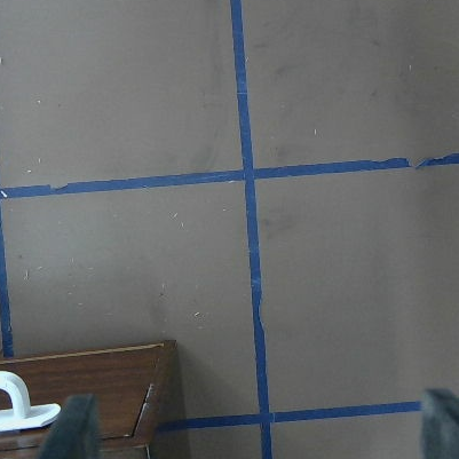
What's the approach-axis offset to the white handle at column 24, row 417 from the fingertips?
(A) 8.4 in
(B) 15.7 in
A

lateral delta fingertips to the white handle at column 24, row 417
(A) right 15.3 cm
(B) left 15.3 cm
B

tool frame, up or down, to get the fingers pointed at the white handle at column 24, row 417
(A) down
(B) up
A

